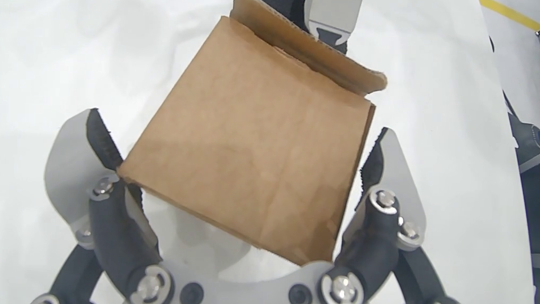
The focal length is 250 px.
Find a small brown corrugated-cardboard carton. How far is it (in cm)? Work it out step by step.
Location: (254, 143)
Edge pixels: (218, 226), (314, 39)
Size in the image = √((314 - 218)² + (226 - 39)²) = 210 px
Physical size ≈ 8.2 cm
Depth = focal length × physical size / size in the image = 250 × 8.2 / 210 = 9.8 cm
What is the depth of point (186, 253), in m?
0.148
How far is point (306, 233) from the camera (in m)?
0.091
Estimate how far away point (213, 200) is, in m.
0.088
